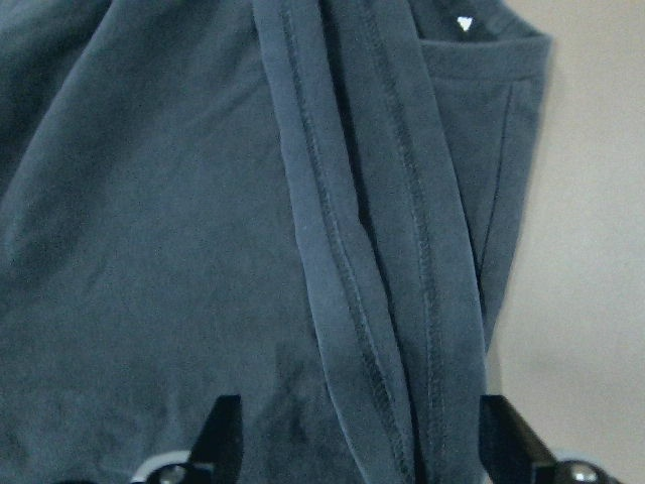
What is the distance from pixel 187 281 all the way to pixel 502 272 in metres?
0.146

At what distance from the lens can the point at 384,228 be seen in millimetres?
209

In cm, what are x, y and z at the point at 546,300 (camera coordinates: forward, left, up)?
(21.0, -10.1, -2.7)

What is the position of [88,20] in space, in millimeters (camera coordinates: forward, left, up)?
(245, 124, 116)

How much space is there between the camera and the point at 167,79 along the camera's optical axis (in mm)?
239

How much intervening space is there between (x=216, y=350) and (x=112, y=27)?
0.168m

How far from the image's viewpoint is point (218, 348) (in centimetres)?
21.6

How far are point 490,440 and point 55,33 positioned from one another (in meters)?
0.275

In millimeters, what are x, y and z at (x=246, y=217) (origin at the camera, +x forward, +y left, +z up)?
(226, 38, 11)

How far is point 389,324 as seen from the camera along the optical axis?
200 millimetres

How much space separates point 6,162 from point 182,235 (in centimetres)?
10.8

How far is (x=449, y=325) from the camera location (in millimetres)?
198

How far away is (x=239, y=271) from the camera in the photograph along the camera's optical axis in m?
0.222

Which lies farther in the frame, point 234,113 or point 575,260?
point 234,113

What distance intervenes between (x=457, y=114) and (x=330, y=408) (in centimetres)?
14.5

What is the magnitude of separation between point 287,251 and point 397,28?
0.117m

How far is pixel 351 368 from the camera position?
0.199 m

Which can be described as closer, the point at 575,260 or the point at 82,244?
the point at 575,260

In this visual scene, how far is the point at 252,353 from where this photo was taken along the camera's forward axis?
212 mm

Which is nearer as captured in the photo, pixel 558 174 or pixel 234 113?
pixel 558 174

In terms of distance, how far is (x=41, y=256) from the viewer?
0.237 m
